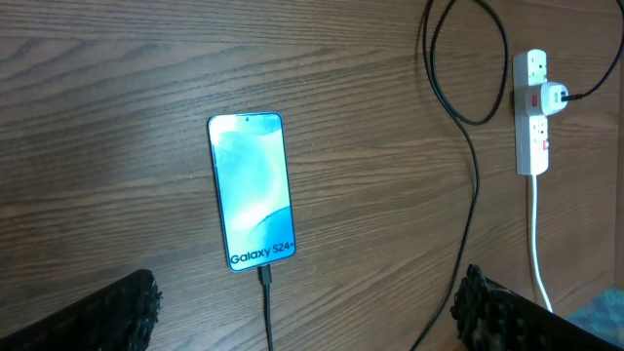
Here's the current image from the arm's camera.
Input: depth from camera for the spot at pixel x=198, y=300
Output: 31.6 centimeters
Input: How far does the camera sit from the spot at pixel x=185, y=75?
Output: 29.4 centimeters
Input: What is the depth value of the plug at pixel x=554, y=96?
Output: 48.9 centimeters
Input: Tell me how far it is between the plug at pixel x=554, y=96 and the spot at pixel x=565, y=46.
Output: 19.2 centimeters
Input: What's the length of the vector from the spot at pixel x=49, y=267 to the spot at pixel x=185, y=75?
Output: 19.9 centimeters
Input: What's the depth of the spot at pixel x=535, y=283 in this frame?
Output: 60.7 centimeters
